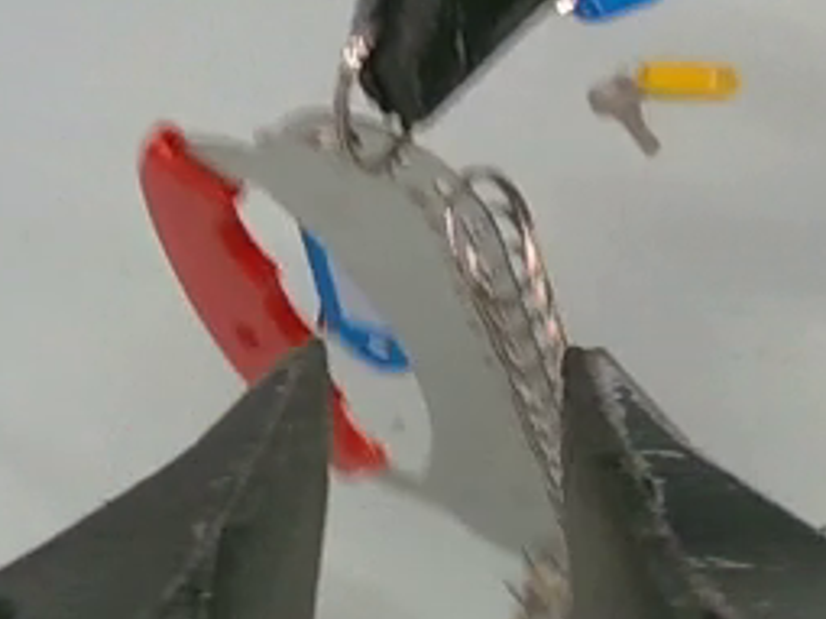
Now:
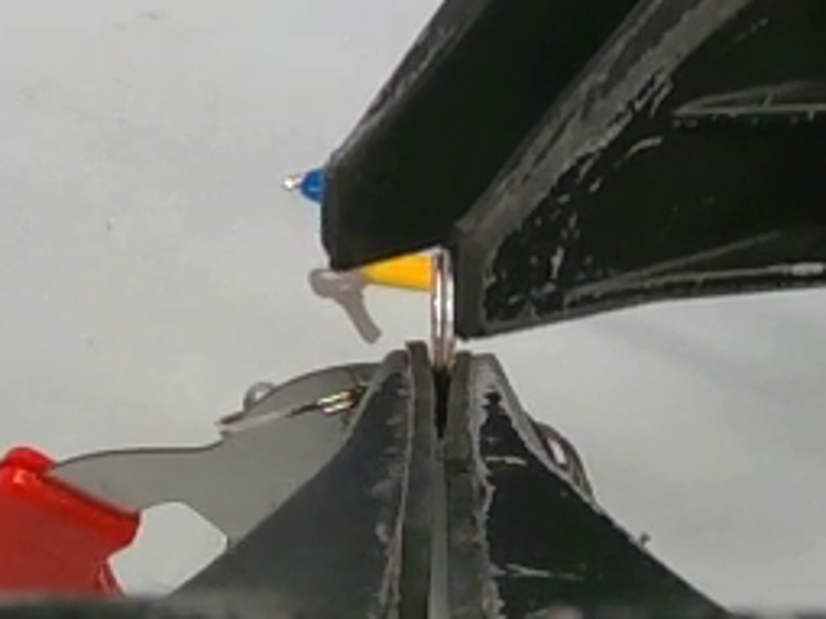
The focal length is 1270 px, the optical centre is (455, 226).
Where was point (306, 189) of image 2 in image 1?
[578, 10]
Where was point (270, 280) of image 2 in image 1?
[551, 104]
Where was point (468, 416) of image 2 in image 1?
on the gripper
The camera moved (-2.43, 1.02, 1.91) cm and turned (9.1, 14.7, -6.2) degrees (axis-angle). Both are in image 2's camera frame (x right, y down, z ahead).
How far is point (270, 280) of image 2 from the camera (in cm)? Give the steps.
Match in image 1: (551, 104)
Lens distortion: small
With the camera's turn undone = (551, 104) rotated by (-9.1, -14.7, 6.2) degrees = (224, 300)
Shift in x = 224 - 270 = -46 px
Pixels from centre = 224 - 455 = -231 px
Depth = (focal length · move right - pixels from centre · move ahead) / shift = (1270 · (-2.43) - (-231) · 1.91) / (-46) = (-3086.1 - (-441.21)) / (-46) = -2644.89 / (-46) = 57.5 cm
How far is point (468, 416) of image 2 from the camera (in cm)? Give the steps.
Match in image 1: it moves with the camera, so can't triangulate
Depth by eye ≈ 12.0 cm
